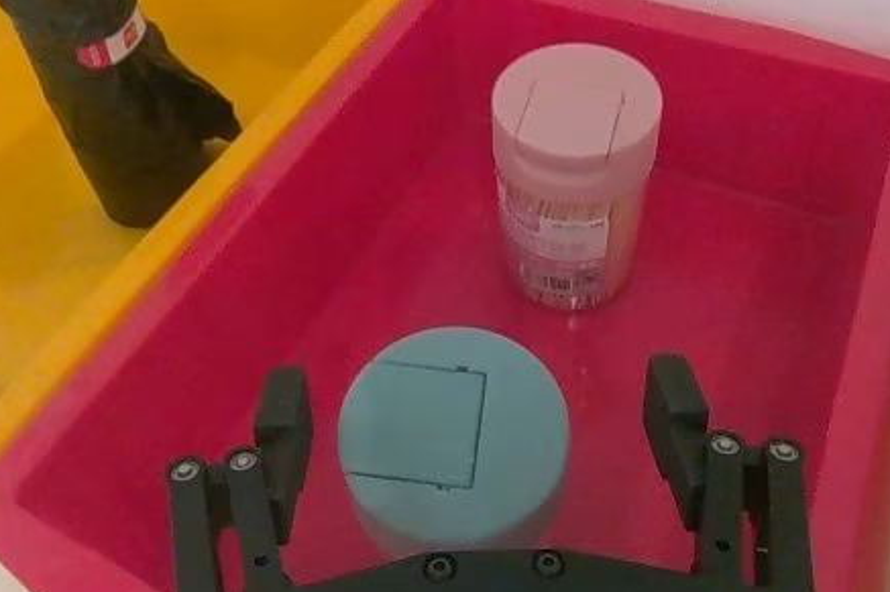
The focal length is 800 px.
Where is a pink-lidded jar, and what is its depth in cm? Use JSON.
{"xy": [575, 104], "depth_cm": 23.3}
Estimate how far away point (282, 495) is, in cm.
14.4
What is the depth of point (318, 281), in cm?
28.0
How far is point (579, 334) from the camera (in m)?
0.275
